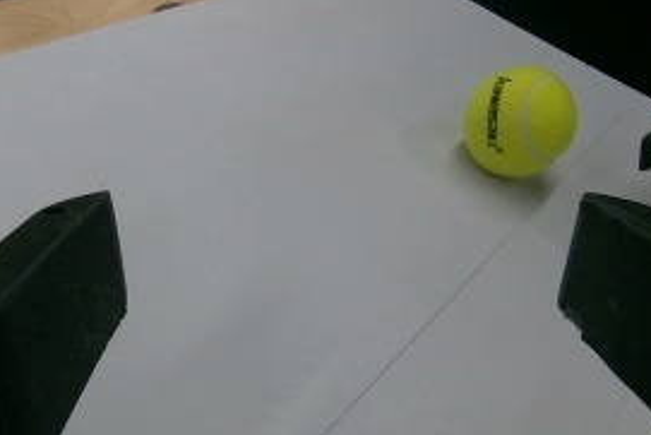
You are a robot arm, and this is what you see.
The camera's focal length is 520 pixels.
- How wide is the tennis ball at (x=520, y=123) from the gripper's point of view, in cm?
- Roughly 6.2 centimeters.
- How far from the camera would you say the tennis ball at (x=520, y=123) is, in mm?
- Roughly 299 millimeters.
